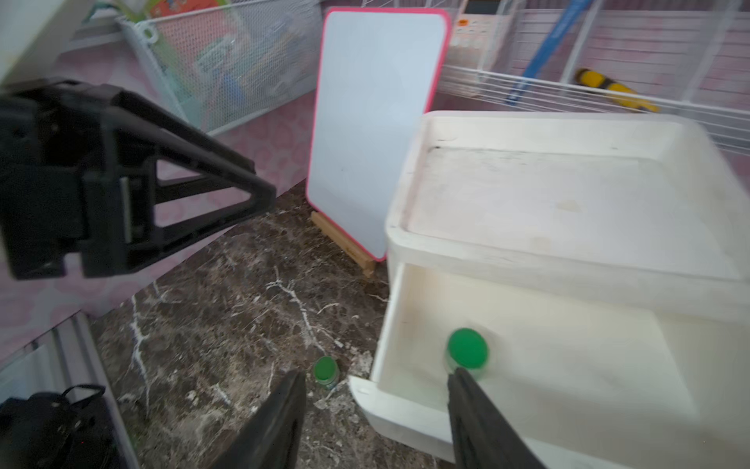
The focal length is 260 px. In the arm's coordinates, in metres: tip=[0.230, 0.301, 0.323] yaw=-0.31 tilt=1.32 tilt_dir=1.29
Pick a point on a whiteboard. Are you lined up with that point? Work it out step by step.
Whiteboard: at (384, 46)
Where the gripper would land if lowered straight down: below the image
Offset right in the image ≈ 0.016 m
Offset up in the image ≈ 0.426 m
Image right, in the arm's axes = (cos(yaw), sin(yaw)) = (cos(-0.31), sin(-0.31)) = (0.952, -0.305)
Image up, in the arm's axes = (-sin(yaw), cos(yaw)) = (0.305, 0.952)
Move = offset right * image right + offset up * image up = 0.016 * (0.952, -0.305) + 0.426 * (0.305, 0.952) = (0.145, 0.401) m
New position = tip + move = (0.230, 0.301) + (0.145, 0.401) = (0.375, 0.702) m
Distance to move = sqrt(0.145^2 + 0.401^2) = 0.426 m
Lined up (within 0.02 m)? 0.426 >= 0.02, so no
